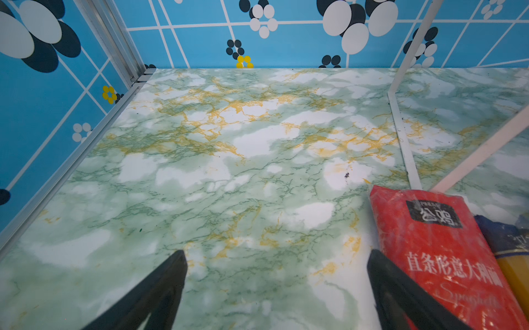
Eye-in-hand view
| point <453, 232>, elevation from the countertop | 0.033 m |
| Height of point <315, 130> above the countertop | 0.000 m |
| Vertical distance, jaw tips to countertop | 0.075 m |
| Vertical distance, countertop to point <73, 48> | 0.057 m |
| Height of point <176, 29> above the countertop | 0.054 m |
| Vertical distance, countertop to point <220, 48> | 0.021 m |
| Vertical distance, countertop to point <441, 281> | 0.033 m |
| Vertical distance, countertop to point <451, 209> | 0.031 m |
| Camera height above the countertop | 0.179 m |
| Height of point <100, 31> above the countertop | 0.060 m |
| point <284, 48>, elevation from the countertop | 0.020 m |
